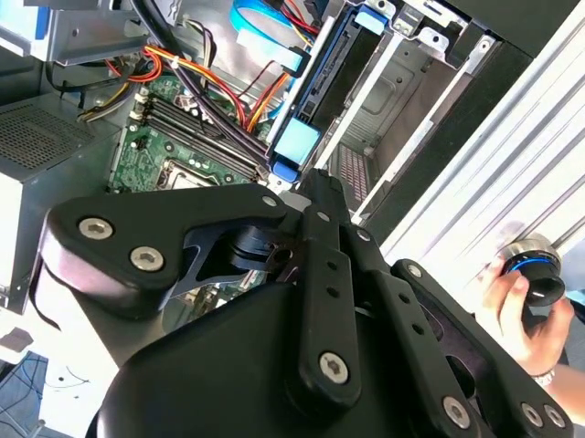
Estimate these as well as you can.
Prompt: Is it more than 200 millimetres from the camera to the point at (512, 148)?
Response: Yes

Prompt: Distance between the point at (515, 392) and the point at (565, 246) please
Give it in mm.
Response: 429 millimetres

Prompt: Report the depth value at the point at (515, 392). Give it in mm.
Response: 85 millimetres

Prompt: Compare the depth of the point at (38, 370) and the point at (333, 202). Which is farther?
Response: The point at (38, 370)

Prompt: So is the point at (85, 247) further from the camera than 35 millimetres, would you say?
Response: Yes

